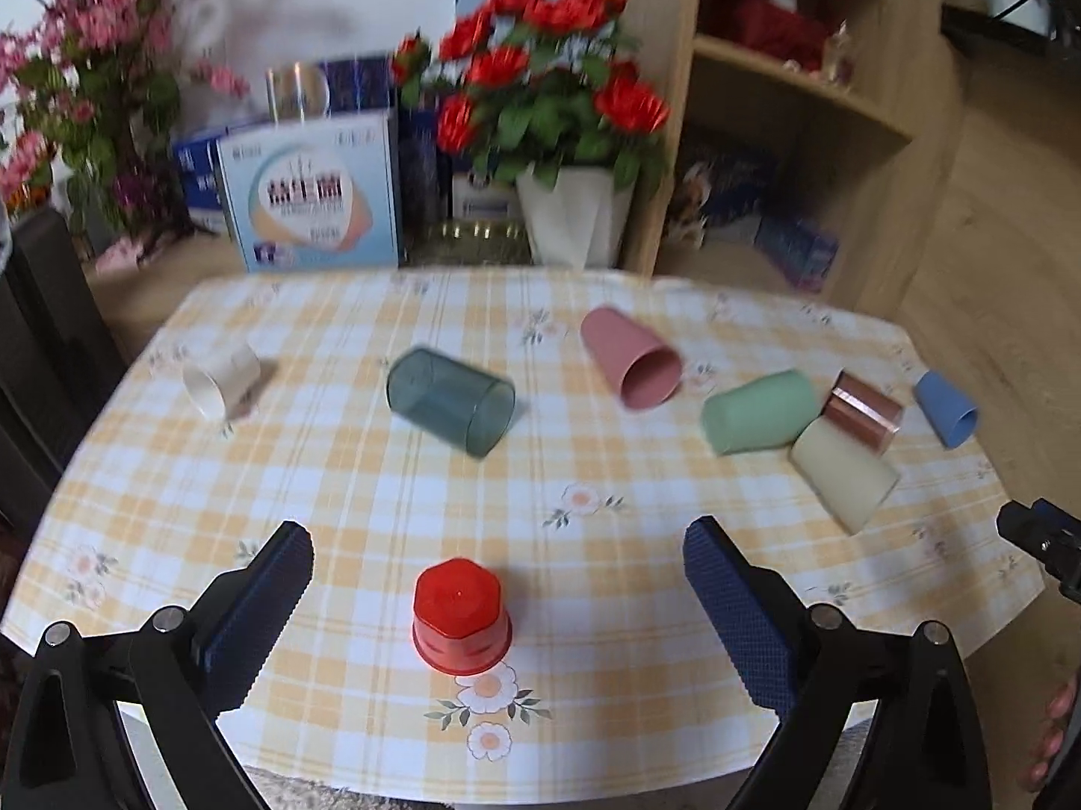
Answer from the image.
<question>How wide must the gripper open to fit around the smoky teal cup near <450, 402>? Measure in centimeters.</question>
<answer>Best guess: 6.4 centimeters.</answer>
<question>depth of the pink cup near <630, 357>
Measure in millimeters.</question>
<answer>394 millimeters.</answer>
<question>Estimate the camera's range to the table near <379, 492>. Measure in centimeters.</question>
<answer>Depth: 35.6 centimeters.</answer>
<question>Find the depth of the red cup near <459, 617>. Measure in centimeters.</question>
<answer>22.1 centimeters from the camera.</answer>
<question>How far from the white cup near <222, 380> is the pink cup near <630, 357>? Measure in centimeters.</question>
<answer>It's about 37.6 centimeters.</answer>
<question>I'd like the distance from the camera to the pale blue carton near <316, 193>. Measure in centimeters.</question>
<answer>Roughly 60.0 centimeters.</answer>
